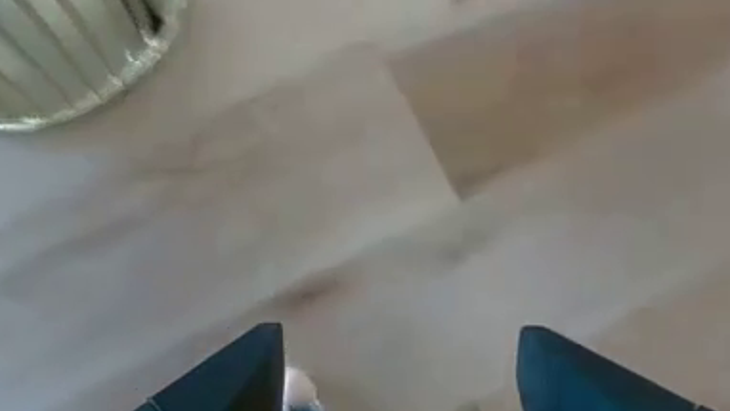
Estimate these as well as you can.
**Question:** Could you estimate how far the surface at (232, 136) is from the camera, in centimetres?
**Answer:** Approximately 14.1 cm.

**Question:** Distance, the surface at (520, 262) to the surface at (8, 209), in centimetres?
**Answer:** 11.6 cm

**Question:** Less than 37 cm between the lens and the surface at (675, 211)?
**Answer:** Yes

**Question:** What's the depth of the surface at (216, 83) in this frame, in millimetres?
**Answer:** 143 mm, roughly.

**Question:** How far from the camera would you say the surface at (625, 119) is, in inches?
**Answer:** About 6.2 in.

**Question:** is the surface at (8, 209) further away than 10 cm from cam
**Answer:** Yes

